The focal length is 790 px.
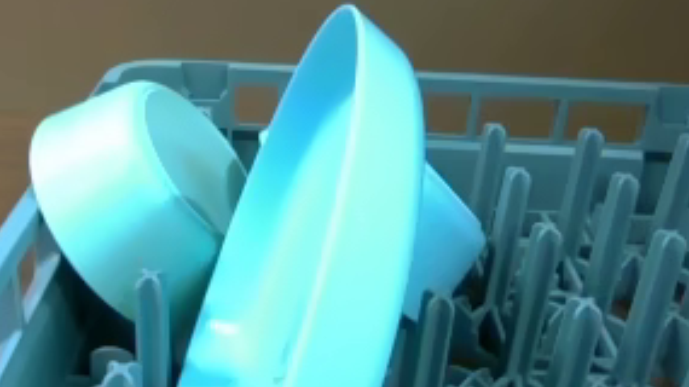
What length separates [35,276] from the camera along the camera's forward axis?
1.072 feet

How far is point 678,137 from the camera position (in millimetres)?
495

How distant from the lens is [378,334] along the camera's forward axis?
0.146 metres

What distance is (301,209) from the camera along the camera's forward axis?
29.6cm

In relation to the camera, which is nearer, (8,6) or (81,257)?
(81,257)

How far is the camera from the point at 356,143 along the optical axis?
16.0 cm

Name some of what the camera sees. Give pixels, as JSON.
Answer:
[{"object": "plate", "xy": [295, 276]}]

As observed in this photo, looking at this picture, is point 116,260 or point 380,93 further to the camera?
point 116,260

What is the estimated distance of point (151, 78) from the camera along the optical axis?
0.461 metres

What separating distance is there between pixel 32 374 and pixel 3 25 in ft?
1.253

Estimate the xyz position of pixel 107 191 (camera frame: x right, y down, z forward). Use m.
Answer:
(-0.096, 0.000, 0.309)

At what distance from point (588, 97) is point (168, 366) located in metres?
0.304

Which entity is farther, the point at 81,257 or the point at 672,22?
the point at 672,22

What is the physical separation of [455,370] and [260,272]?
0.105 metres

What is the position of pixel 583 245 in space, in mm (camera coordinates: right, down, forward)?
(139, 30, 484)

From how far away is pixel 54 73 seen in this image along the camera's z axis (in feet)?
1.999

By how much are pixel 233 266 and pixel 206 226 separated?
0.066 ft

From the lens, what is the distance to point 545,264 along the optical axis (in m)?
0.350
